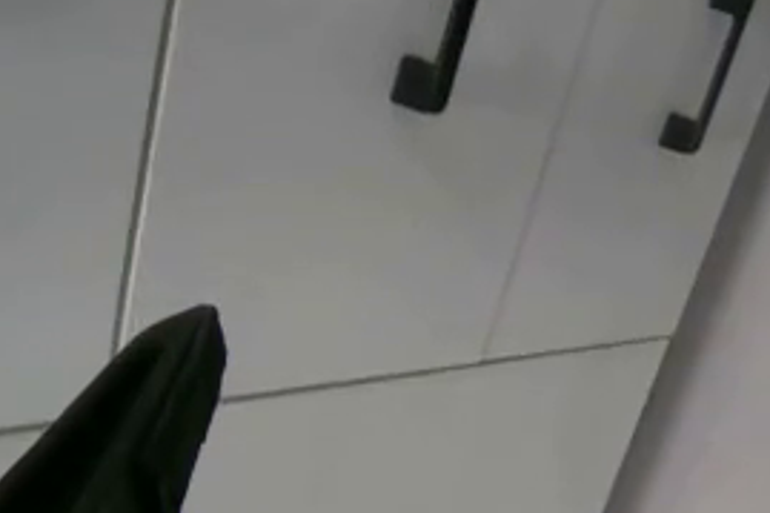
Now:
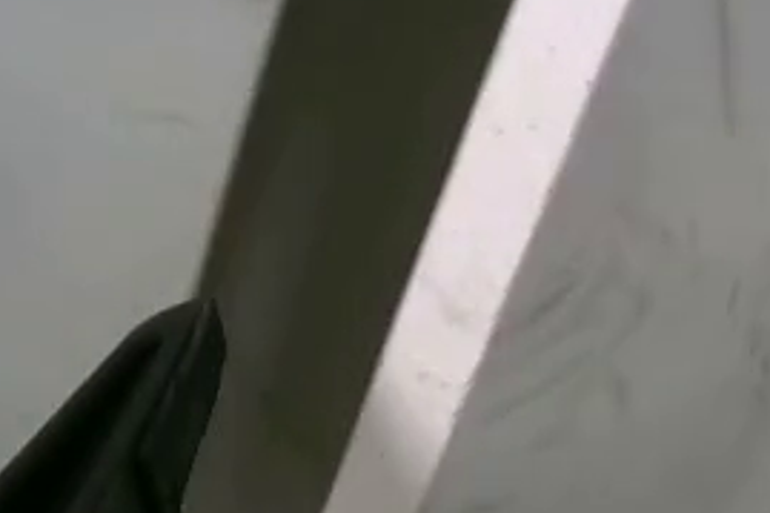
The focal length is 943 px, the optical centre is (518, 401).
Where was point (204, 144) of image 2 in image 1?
out of view
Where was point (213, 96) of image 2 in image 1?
out of view
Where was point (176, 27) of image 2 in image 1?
out of view
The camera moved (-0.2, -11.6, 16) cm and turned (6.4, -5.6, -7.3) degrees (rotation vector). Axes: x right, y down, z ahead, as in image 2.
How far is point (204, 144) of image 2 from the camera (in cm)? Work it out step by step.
In image 1: out of view, so can't triangulate
Depth ≈ 11.7 cm
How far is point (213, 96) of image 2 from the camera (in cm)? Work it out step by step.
In image 1: out of view, so can't triangulate
Depth ≈ 11.4 cm
